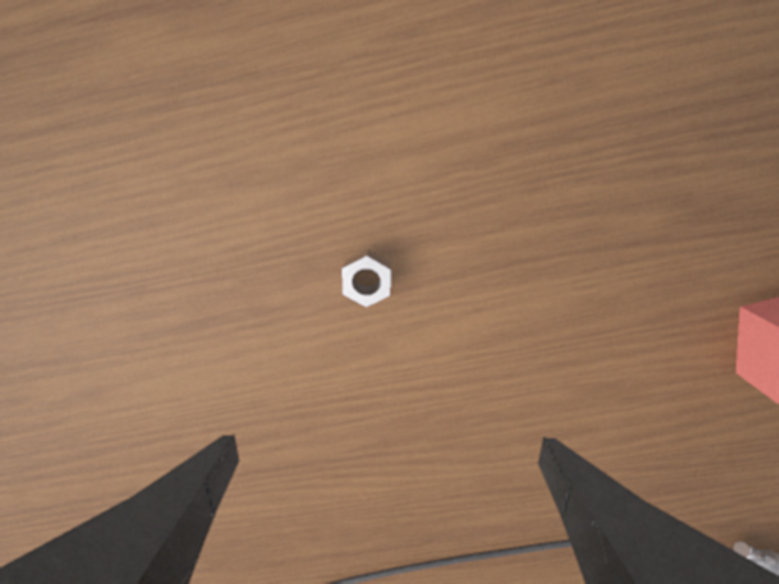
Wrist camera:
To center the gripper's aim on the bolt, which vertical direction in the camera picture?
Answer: Down.
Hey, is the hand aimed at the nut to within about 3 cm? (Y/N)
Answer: Y.
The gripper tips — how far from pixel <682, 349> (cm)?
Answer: Around 22.6 cm.
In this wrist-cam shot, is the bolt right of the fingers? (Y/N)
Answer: Y.
